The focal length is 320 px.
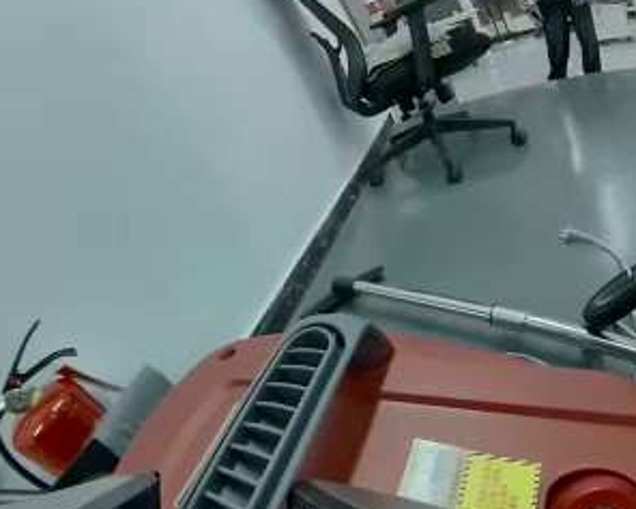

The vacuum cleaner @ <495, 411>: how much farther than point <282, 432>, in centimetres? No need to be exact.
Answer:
about 2 centimeters
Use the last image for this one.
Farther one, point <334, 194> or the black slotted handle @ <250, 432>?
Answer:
point <334, 194>
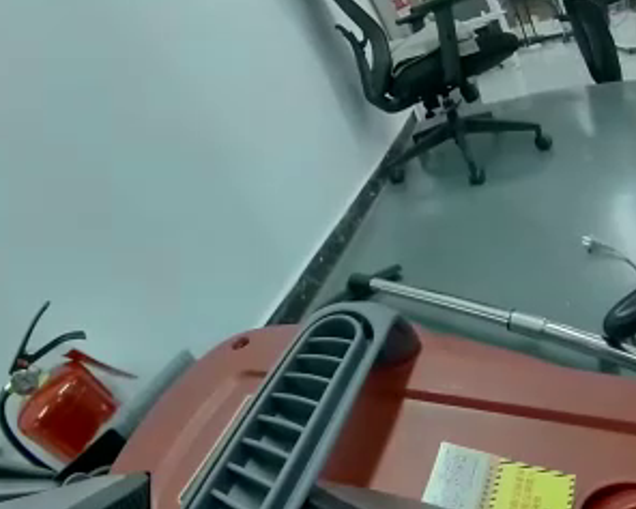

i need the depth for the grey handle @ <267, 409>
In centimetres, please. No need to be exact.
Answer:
about 10 centimeters
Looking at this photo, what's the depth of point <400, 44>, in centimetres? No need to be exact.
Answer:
about 112 centimeters
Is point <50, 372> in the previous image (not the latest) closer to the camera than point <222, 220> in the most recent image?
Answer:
yep
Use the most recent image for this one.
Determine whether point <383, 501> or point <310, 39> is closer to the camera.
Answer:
point <383, 501>
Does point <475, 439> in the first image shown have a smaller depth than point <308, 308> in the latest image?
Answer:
yep
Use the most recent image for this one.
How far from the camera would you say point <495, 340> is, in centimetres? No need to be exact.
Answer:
about 61 centimeters
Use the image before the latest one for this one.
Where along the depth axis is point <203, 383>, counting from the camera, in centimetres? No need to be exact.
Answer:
about 17 centimeters
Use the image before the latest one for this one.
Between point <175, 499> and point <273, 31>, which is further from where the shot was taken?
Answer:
point <273, 31>
